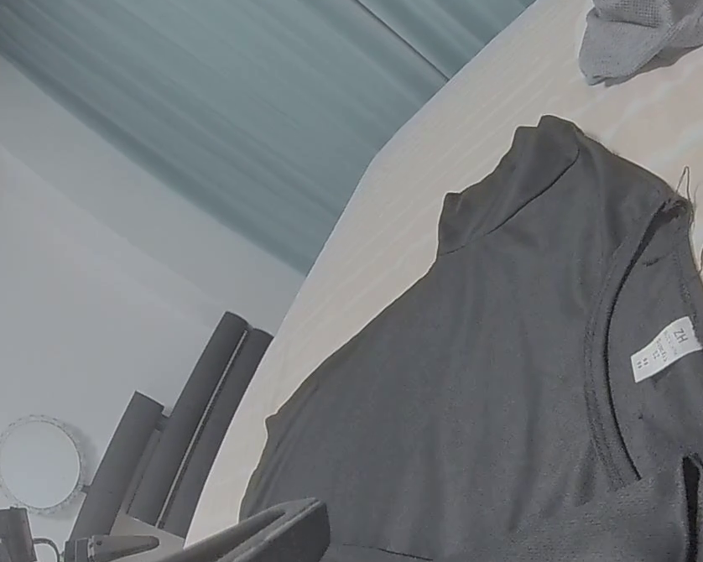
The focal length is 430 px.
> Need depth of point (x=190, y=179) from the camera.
2.67 m
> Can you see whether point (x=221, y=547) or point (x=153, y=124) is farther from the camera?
point (x=153, y=124)
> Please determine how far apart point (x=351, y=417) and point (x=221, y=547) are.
0.34 m
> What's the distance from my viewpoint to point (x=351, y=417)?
0.41 m
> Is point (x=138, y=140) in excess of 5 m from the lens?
no
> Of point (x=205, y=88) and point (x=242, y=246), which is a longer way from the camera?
point (x=242, y=246)
